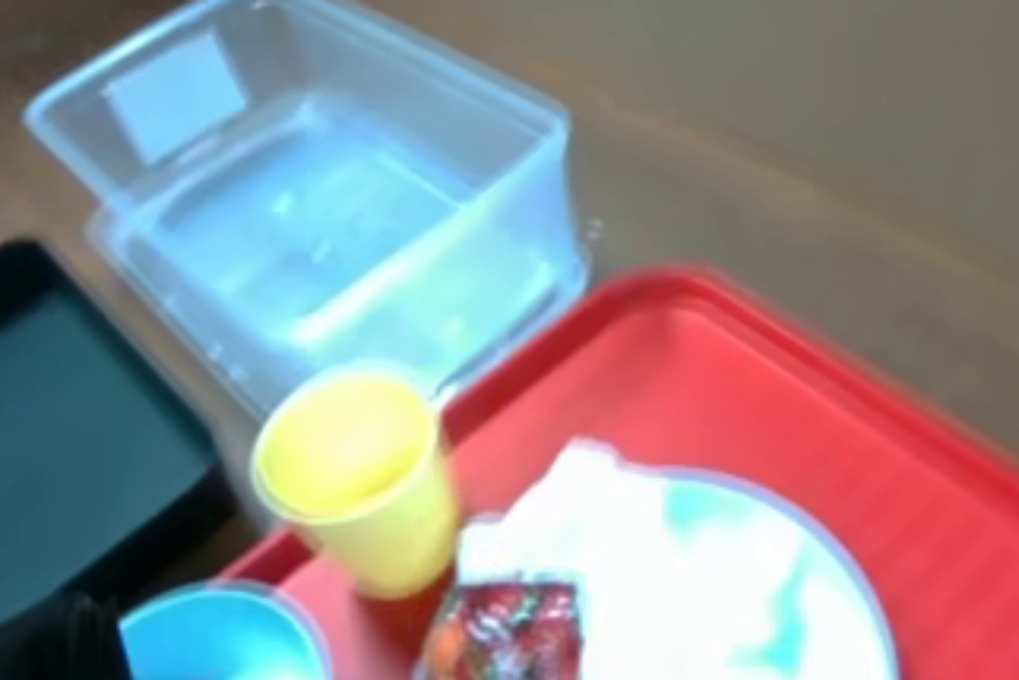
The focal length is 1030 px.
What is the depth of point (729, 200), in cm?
61.3
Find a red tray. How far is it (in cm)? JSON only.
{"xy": [678, 374], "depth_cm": 52.3}
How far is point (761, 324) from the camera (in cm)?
52.1
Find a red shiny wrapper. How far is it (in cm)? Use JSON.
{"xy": [507, 637], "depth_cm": 37.7}
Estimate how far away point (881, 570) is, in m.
0.432
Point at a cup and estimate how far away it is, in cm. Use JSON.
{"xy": [390, 450], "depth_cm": 45.3}
